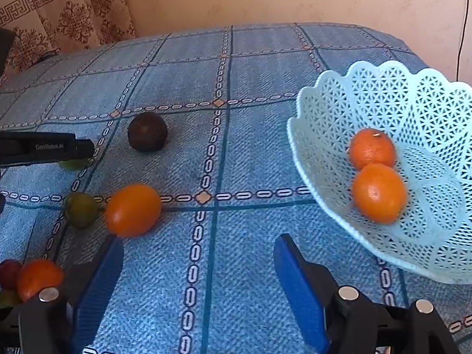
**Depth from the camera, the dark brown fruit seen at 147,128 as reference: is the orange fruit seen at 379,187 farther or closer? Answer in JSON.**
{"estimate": "closer"}

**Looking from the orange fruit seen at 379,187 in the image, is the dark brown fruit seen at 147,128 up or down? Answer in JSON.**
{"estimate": "up"}

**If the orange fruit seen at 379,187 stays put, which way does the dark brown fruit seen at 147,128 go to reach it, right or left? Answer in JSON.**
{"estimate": "right"}

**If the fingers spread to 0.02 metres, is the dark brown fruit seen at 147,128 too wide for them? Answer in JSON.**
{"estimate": true}

